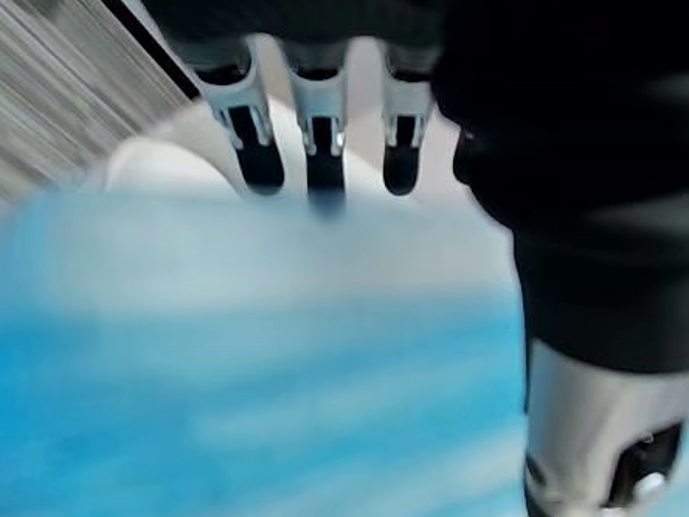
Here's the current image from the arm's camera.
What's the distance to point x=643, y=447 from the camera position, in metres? The depth is 0.070 m.
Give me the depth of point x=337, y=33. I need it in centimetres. I'd estimate 7.1 cm.
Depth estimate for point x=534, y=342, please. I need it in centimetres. 6.8 cm or so.
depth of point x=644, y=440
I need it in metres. About 0.069 m.
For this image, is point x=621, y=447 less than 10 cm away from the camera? yes
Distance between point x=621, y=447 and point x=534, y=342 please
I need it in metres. Best guess: 0.023 m.
